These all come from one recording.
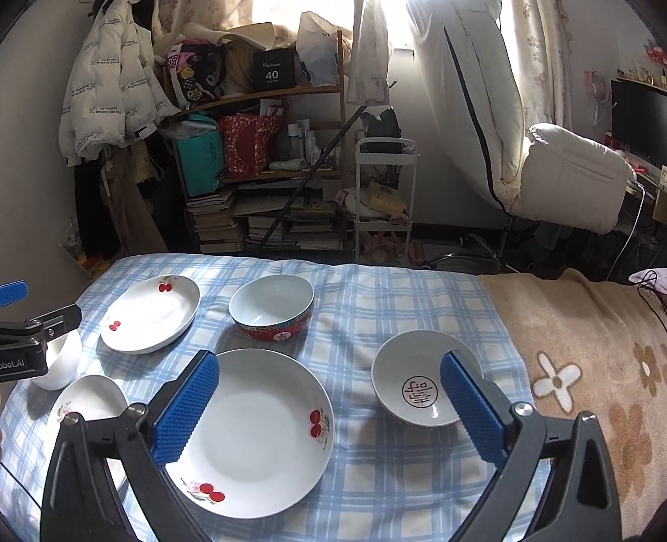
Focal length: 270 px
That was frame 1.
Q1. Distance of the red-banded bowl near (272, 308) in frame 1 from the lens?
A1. I'd estimate 14.7 in.

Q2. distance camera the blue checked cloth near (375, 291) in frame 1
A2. Maybe 16.4 in.

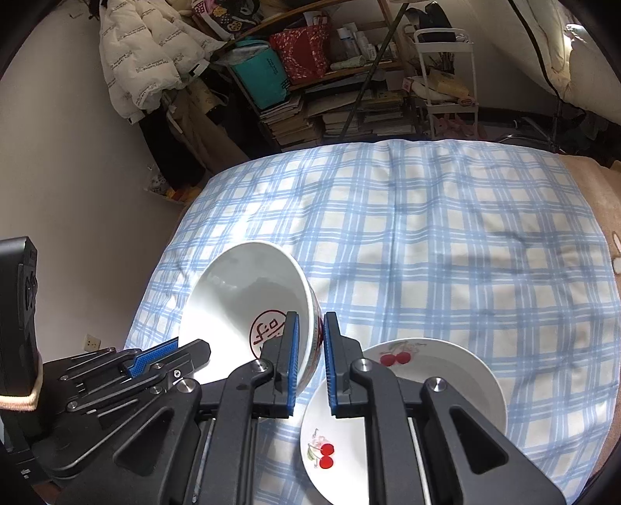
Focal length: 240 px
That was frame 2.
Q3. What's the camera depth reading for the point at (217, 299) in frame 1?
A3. The depth is 15.6 in.

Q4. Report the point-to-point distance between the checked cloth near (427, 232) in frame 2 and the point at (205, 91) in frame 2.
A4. ~43.4 in

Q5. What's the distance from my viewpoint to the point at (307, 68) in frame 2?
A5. About 28.5 in.

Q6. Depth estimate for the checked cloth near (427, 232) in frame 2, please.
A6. Roughly 10.3 in from the viewpoint.

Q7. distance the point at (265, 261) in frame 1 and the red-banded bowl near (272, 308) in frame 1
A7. Close to 5.8 in.

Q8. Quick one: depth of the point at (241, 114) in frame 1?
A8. Approximately 32.8 in.

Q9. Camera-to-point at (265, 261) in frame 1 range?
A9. It's 19.5 in away.

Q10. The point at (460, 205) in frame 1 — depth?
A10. Its depth is about 49.4 in.

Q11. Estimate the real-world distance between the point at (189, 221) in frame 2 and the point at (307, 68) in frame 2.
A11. Estimated: 29.0 in.

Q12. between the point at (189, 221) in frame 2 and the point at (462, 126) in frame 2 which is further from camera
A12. The point at (462, 126) in frame 2, it's more distant.

